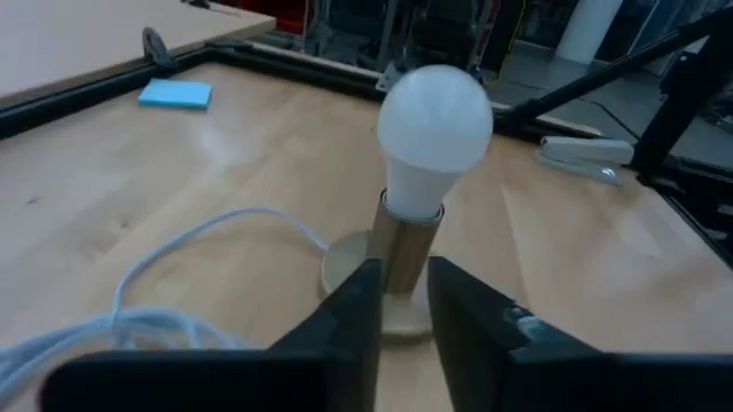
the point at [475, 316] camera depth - 6.9 centimetres
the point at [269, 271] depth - 26.3 centimetres
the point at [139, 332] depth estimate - 19.5 centimetres
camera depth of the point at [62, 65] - 45.6 centimetres
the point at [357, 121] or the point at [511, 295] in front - The point at [511, 295]
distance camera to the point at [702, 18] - 47.7 centimetres
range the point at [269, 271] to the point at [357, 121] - 30.6 centimetres
